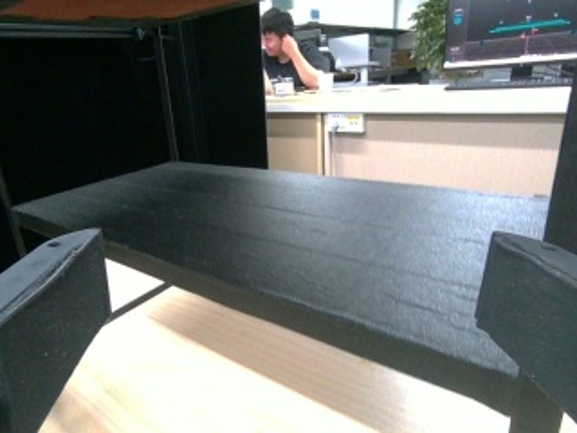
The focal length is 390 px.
The surface at (316, 385) to the desk at (410, 100), how far? I need it in metres.

Roughly 1.22 m

The surface at (366, 161) to the surface at (260, 112), how far? I need it in metres.

Roughly 0.43 m

The surface at (458, 410) to the surface at (489, 26), how far? I need it in metres.

Roughly 1.59 m

The surface at (134, 152) to the surface at (365, 248), how far? I need it in metres.

Roughly 1.33 m

What's the camera depth reading for the desk at (410, 100)? I need it in metres.

Roughly 1.36 m

